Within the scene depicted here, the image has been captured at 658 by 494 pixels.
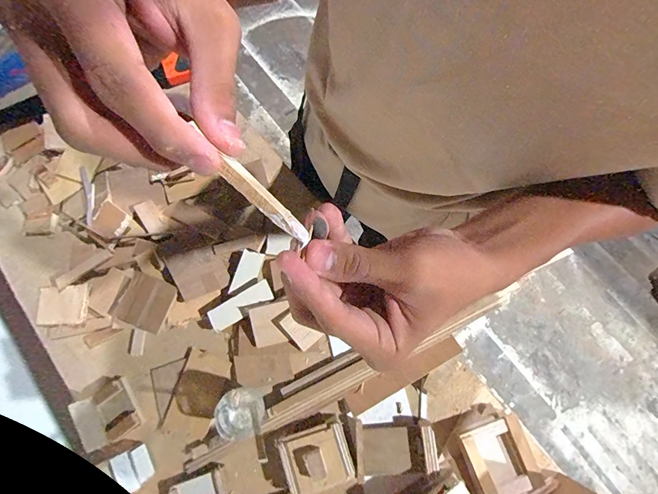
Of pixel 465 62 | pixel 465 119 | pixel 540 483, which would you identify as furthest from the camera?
pixel 540 483

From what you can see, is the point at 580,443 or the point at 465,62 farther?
the point at 580,443

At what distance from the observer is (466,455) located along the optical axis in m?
0.503

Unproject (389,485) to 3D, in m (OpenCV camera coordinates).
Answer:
(0.090, 0.356, 0.506)

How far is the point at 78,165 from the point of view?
2.048ft

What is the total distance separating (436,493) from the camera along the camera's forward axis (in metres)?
0.483

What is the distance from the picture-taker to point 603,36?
0.165m

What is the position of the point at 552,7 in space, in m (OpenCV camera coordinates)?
(0.111, -0.119, 0.168)

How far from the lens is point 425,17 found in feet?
0.681

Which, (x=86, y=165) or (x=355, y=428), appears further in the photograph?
(x=86, y=165)

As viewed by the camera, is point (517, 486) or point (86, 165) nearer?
point (517, 486)

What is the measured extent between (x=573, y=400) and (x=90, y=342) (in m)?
1.560

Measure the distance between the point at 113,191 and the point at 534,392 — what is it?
1.497m

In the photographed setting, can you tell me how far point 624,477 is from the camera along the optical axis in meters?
1.194

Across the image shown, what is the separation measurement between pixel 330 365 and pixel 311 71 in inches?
16.46

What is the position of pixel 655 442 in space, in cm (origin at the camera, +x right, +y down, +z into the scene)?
(117.9, 70.7, 122.3)

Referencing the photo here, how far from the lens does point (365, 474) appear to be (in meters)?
0.498

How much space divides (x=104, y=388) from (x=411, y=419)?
486 mm

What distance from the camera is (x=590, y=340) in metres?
1.338

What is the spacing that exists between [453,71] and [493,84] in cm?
2.7

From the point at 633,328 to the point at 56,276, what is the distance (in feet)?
6.110

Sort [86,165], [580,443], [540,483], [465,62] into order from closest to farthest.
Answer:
1. [465,62]
2. [540,483]
3. [86,165]
4. [580,443]

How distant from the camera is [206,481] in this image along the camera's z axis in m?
0.498
